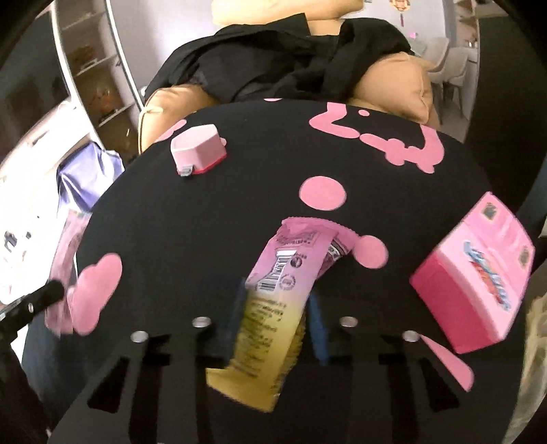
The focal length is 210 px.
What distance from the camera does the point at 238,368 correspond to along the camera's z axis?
3.66 inches

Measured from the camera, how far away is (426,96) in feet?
0.81

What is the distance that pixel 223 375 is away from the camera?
0.308 feet

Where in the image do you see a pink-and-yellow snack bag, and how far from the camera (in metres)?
[284, 266], 0.114 metres

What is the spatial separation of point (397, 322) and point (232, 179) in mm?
192

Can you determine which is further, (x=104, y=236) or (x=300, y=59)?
(x=300, y=59)

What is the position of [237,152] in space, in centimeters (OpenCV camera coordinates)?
(-4.4, -9.3, 24.2)

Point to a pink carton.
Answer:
(478, 280)

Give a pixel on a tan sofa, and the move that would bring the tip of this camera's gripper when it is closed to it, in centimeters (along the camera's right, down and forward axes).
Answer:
(392, 82), offset (21.9, -31.0, 14.5)

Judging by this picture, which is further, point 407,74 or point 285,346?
point 407,74

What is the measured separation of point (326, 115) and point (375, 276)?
26.5 cm

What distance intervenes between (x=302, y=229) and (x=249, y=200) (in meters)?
0.07

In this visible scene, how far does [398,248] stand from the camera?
14.1cm

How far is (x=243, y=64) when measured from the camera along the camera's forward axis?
1.192ft

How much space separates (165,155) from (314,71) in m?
0.37

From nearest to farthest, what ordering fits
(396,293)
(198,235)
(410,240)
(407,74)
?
1. (396,293)
2. (410,240)
3. (198,235)
4. (407,74)

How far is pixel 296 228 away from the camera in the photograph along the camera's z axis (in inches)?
5.56

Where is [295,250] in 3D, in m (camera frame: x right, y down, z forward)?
(0.012, 0.011, 0.119)

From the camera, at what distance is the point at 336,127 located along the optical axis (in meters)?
0.26

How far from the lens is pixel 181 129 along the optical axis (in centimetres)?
32.1
